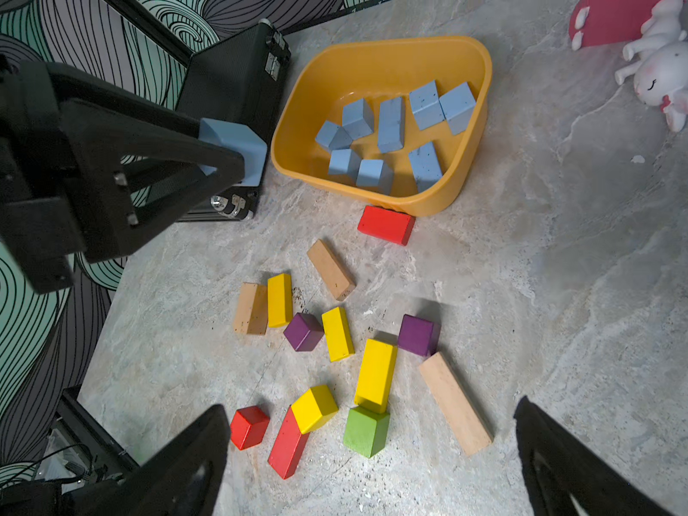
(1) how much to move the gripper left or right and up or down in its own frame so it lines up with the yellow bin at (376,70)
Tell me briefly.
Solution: Move 1.0 cm right and 11.8 cm up.
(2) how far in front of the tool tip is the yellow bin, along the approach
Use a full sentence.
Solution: The remaining forward travel before the fingers are even with the yellow bin is 35.1 cm.
